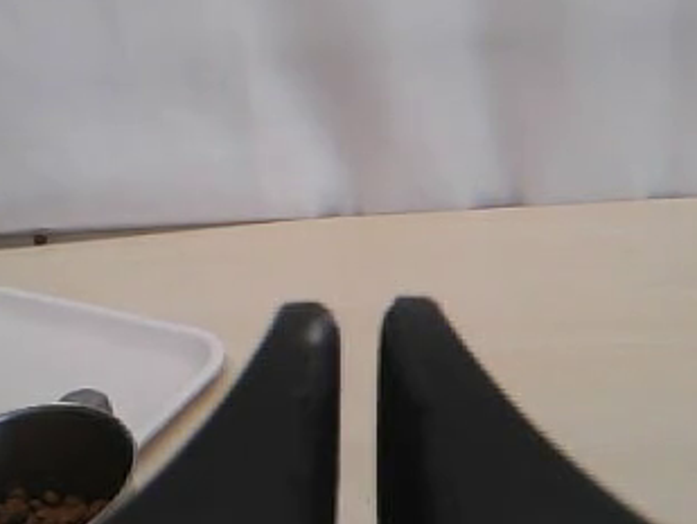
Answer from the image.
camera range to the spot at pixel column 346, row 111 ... 64 cm
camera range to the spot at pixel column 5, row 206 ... 64 cm
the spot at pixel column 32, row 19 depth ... 59 cm
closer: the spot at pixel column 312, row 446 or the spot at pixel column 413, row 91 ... The spot at pixel column 312, row 446
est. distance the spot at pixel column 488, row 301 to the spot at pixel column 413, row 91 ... 13 cm
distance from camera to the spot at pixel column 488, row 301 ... 59 cm
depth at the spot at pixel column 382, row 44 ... 61 cm
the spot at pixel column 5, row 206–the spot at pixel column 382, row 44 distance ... 24 cm
